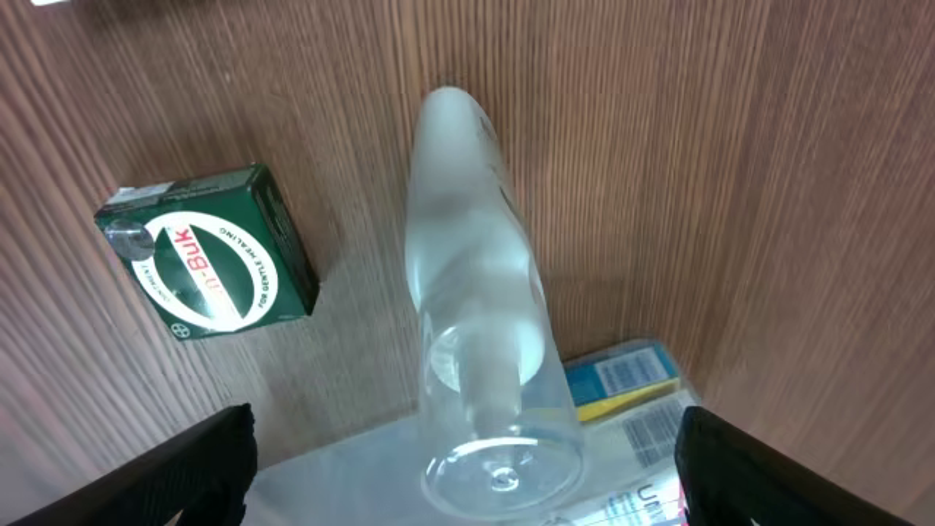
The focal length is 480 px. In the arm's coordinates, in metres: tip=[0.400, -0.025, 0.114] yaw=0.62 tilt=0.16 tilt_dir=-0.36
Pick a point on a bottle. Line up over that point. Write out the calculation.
Bottle: at (498, 421)
Spot straight below the gripper: (463, 432)
Offset right in the image ≈ 0.005 m
Offset up in the image ≈ 0.011 m
Image right, in the arm's axes = (cos(yaw), sin(yaw)) = (cos(0.62), sin(0.62)) = (0.814, 0.581)
Image up, in the arm's axes = (-sin(yaw), cos(yaw)) = (-0.581, 0.814)
Move = offset right * image right + offset up * image up = 0.005 * (0.814, 0.581) + 0.011 * (-0.581, 0.814) = (-0.002, 0.012) m
Target = tip + move = (0.400, -0.025) + (-0.002, 0.012) = (0.398, -0.013) m
Distance to move = sqrt((-0.002)^2 + 0.012^2) = 0.012 m
Lined up already (within 0.02 m)? 0.012 < 0.02, so yes
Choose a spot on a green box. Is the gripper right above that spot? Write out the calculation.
Green box: at (199, 233)
Spot straight below the gripper: (463, 432)
Offset right in the image ≈ -0.092 m
Offset up in the image ≈ -0.009 m, ignoring height (the point only appears above the landing spot because of the viewpoint)
Image right, in the arm's axes = (cos(yaw), sin(yaw)) = (cos(0.62), sin(0.62)) = (0.814, 0.581)
Image up, in the arm's axes = (-sin(yaw), cos(yaw)) = (-0.581, 0.814)
Move = offset right * image right + offset up * image up = -0.092 * (0.814, 0.581) + (-0.009) * (-0.581, 0.814) = (-0.070, -0.061) m
Target = tip + move = (0.400, -0.025) + (-0.070, -0.061) = (0.330, -0.086) m
Distance to move = sqrt((-0.070)^2 + (-0.061)^2) = 0.093 m
Lined up (within 0.02 m)? 0.093 >= 0.02, so no
